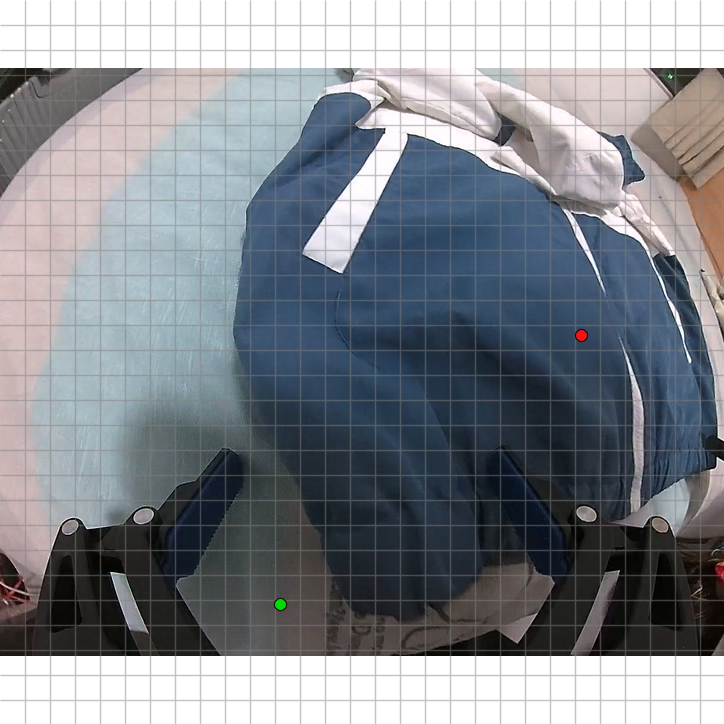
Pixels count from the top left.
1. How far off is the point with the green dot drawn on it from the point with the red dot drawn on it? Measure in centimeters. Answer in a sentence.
The distance separating the point with the red dot drawn on it and the point with the green dot drawn on it is roughly 18.0 cm.
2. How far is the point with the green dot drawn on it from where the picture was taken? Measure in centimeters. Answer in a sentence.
In this image, the depth of the point with the green dot drawn on it is roughly 8.5 cm.
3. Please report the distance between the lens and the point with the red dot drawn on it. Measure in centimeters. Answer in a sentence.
The picture puts the point with the red dot drawn on it at a depth of 12.5 cm.
